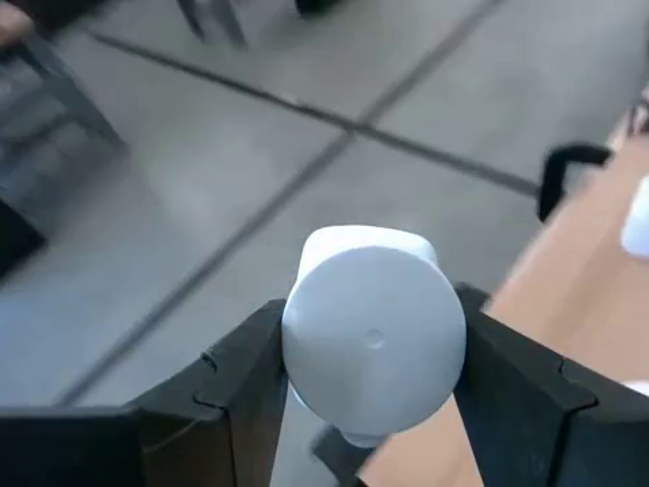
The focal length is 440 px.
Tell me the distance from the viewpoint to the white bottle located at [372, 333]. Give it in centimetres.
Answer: 9.0 centimetres
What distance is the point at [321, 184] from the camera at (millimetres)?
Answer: 2026 millimetres
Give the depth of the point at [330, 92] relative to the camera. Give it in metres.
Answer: 2.509 metres
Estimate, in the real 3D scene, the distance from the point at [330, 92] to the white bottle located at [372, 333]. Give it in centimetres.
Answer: 257.4 centimetres
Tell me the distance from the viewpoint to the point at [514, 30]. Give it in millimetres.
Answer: 2361 millimetres
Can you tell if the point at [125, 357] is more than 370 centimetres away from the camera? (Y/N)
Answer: N
